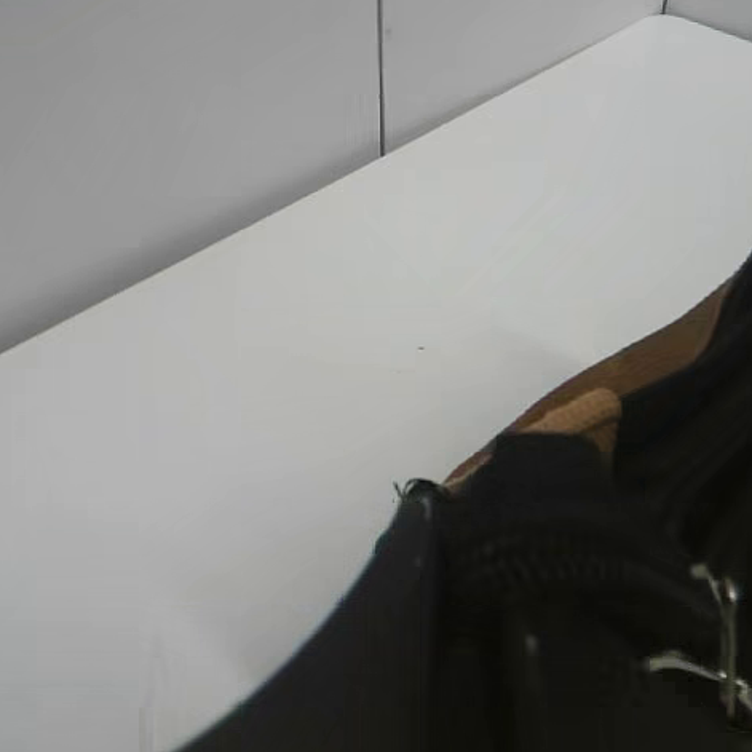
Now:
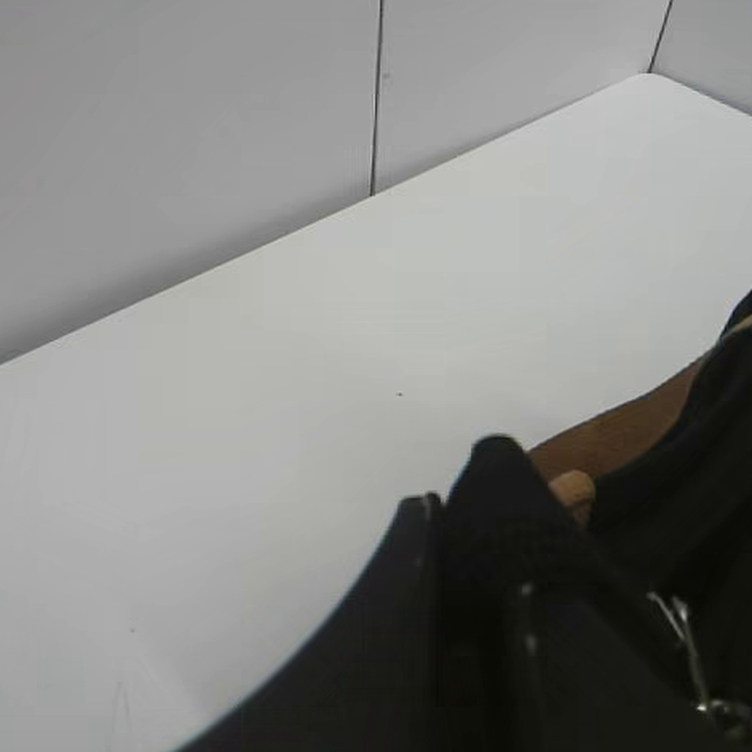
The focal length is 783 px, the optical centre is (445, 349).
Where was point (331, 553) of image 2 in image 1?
[355, 507]
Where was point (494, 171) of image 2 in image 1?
[503, 123]
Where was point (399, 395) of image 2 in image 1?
[417, 350]
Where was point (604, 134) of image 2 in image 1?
[615, 78]
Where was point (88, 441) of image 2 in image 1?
[109, 412]
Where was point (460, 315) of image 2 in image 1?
[475, 267]
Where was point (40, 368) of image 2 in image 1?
[59, 344]
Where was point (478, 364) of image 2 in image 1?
[495, 315]
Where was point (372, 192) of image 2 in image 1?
[383, 152]
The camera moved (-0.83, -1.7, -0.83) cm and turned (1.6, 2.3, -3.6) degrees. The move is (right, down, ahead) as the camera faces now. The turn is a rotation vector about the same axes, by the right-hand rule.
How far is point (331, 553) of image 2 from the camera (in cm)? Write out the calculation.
Match in image 1: (355, 507)
Lens distortion: small
Without the rotation = (355, 507) rotated by (-1.6, -2.3, 3.6) degrees = (312, 524)
Shift in y = 524 - 553 = -29 px
Pixels from centre = 524 - 349 = 175 px
Depth = (focal length * move down - pixels from centre * move ahead) / shift = (783 * (-1.7) - 175 * (-0.83)) / (-29) = (-1331.1 - (-145.25)) / (-29) = -1185.85 / (-29) = 40.9 cm
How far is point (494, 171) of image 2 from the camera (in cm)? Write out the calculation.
Match in image 1: (503, 123)
Lens distortion: small
Without the rotation = (503, 123) rotated by (-1.6, -2.3, 3.6) degrees = (484, 150)
Shift in y = 150 - 171 = -21 px
Pixels from centre = 150 - 349 = -199 px
Depth = (focal length * move down - pixels from centre * move ahead) / shift = (783 * (-1.7) - (-199) * (-0.83)) / (-21) = (-1331.1 - 165.17) / (-21) = -1496.27 / (-21) = 71.3 cm
